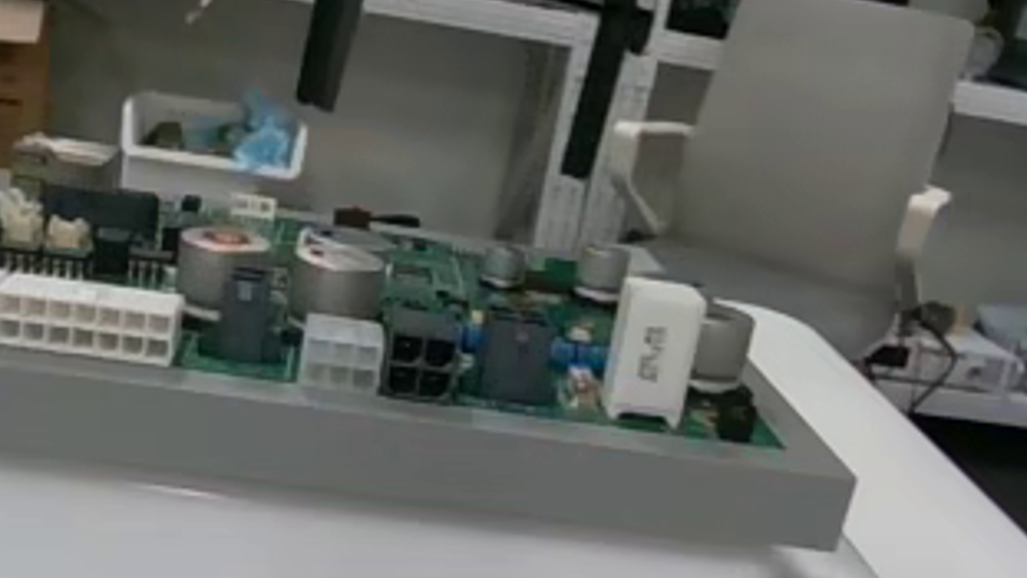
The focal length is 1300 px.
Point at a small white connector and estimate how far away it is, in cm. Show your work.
Pixel: (331, 351)
Edge pixels: (301, 349), (380, 360)
Span in pixels = √((380 − 301)² + (360 − 349)²) = 80 px
True span ≈ 1.4 cm
Distance from the camera = focal length × true span / span in pixels = 1300 × 1.4 / 80 = 22.7 cm
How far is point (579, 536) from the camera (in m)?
0.240
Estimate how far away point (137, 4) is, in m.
2.832
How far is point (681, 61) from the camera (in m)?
2.687
